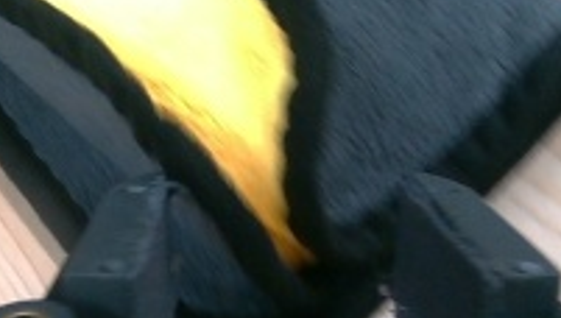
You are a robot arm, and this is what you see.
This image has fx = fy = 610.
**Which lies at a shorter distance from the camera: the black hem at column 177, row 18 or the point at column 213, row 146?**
the point at column 213, row 146

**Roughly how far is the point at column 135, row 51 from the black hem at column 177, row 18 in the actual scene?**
0.016 metres

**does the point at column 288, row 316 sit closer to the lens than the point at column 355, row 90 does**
yes

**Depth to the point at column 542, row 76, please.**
0.164 metres

